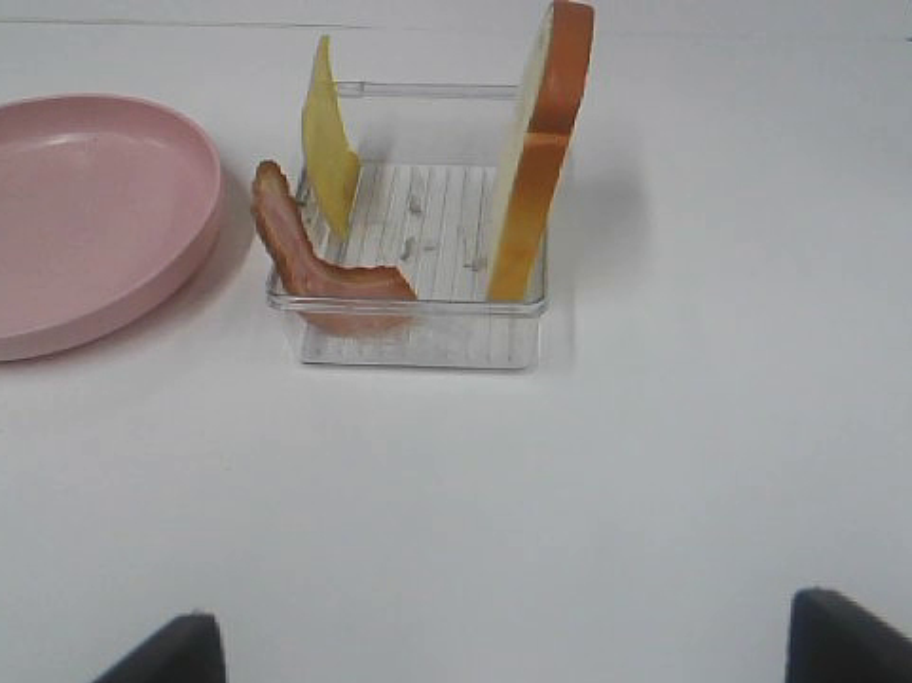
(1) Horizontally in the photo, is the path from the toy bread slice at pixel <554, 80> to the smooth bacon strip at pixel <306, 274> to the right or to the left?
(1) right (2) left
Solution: (2) left
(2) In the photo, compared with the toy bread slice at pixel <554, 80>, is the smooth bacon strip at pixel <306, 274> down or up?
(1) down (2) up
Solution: (1) down
